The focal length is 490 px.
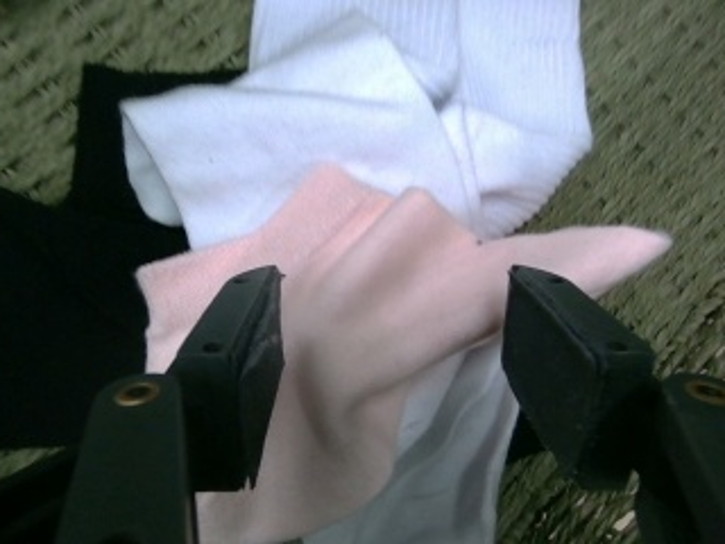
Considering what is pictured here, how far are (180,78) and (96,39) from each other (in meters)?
0.032

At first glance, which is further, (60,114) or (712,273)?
(712,273)

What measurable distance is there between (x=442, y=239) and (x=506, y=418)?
0.187ft

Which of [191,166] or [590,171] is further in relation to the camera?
[590,171]

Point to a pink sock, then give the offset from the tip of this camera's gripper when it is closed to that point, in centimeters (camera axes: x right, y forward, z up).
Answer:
(354, 295), offset (-0.8, -1.1, 0.3)

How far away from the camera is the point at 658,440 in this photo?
6.8 centimetres

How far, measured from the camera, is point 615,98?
0.632 ft

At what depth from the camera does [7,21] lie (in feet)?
0.517

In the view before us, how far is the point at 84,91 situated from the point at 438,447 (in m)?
0.150

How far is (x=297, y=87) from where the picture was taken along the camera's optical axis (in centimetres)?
14.1

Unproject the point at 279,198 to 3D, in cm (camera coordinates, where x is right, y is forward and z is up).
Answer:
(-2.3, 13.6, 2.0)

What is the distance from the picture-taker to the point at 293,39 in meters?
0.162

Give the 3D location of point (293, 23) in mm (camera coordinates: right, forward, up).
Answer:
(-23, 164, 84)

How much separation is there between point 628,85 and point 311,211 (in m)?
0.143

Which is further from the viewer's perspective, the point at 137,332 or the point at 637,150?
the point at 637,150

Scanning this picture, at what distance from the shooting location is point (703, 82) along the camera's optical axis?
199mm

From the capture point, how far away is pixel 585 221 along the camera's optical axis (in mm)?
185

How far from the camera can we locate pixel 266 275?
0.316 ft
